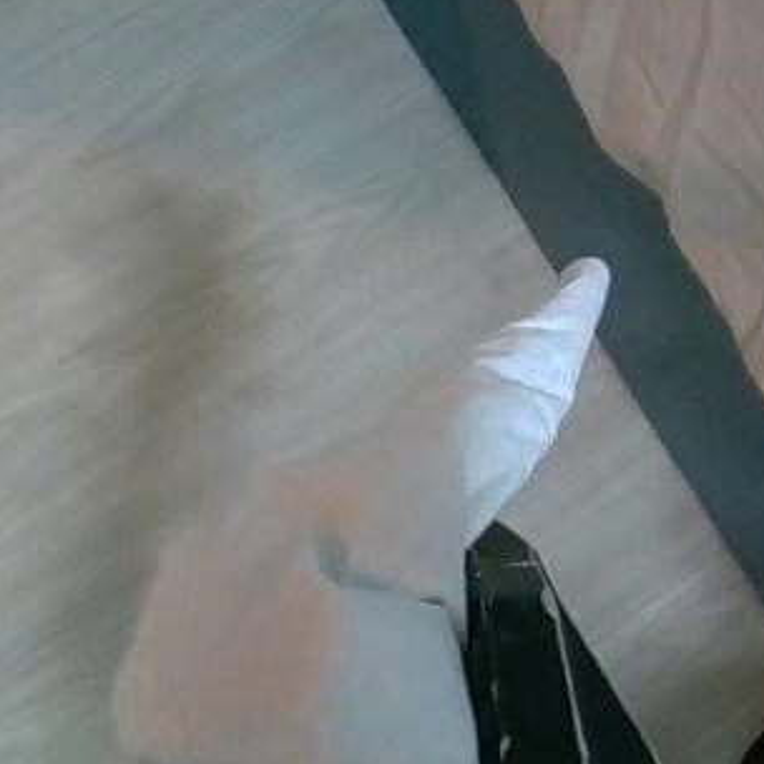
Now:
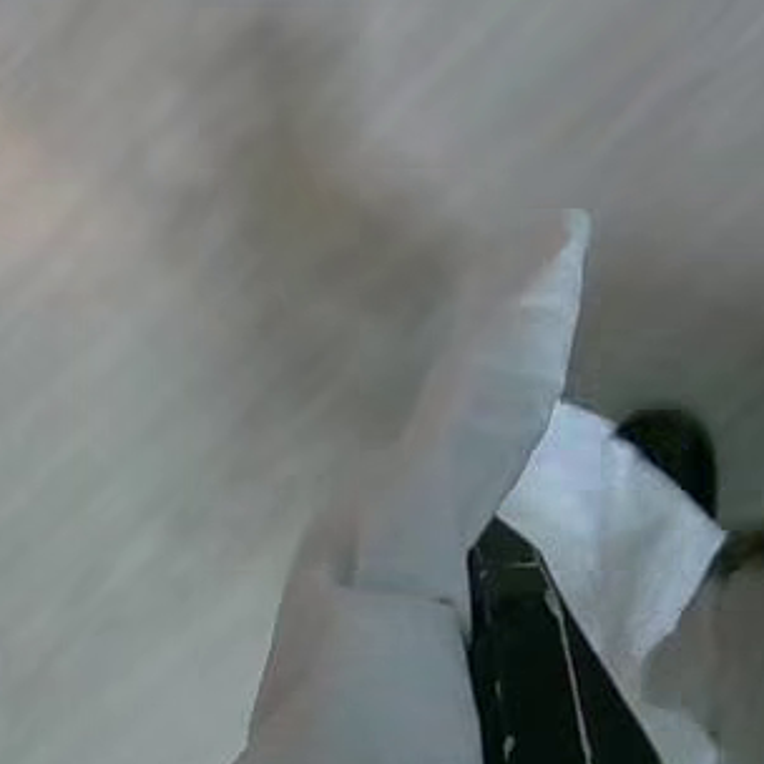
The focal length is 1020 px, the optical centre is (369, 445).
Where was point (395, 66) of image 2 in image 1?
[179, 376]
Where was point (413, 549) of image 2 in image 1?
moved
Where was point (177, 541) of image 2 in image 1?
out of view
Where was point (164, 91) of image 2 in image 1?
out of view
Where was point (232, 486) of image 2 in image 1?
out of view
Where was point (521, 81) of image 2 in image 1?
[289, 412]
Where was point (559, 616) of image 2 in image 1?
on the gripper
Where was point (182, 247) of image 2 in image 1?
out of view
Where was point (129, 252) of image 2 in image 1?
out of view
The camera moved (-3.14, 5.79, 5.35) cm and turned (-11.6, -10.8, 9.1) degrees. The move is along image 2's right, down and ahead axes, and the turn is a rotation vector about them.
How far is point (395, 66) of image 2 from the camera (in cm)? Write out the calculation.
In image 1: (179, 376)
Lens distortion: small
Without the rotation = (179, 376) rotated by (11.6, 10.8, -9.1) degrees = (345, 183)
Disparity in y = 183 - 66 = 117 px
Pixels from centre = 183 - 445 = -262 px
Depth = (focal length * move down - pixels from centre * move ahead) / disparity = (1020 * 5.79 - (-262) * 5.35) / 117 = (5905.8 - (-1401.7)) / 117 = 7307.5 / 117 = 62.5 cm
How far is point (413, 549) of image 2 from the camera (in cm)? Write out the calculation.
In image 1: it moved, so can't triangulate
Depth ≈ 8.0 cm
